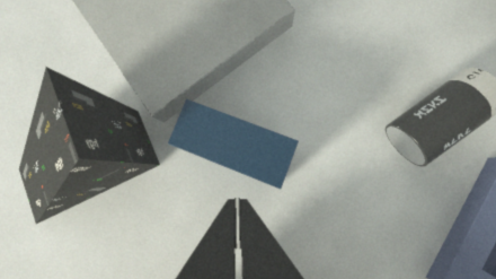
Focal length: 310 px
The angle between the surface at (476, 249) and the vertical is 90 deg.
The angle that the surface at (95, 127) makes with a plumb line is 0 deg.
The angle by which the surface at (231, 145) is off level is 0 deg.
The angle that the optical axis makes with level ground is 83 deg.
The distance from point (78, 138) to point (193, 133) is 6.2 centimetres.
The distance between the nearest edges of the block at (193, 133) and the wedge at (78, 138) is 2.3 centimetres.
